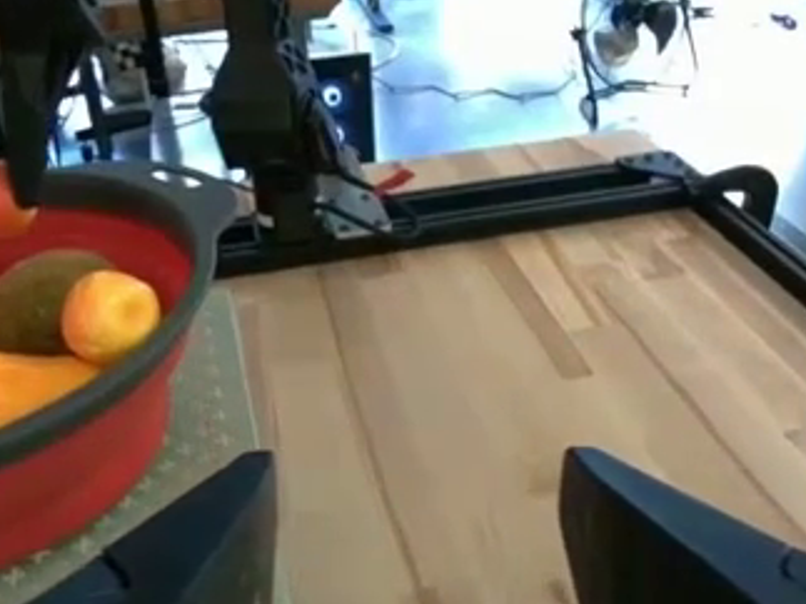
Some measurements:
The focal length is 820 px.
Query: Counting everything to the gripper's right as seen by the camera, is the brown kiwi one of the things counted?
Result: No.
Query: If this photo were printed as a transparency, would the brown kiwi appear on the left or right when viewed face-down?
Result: Right.
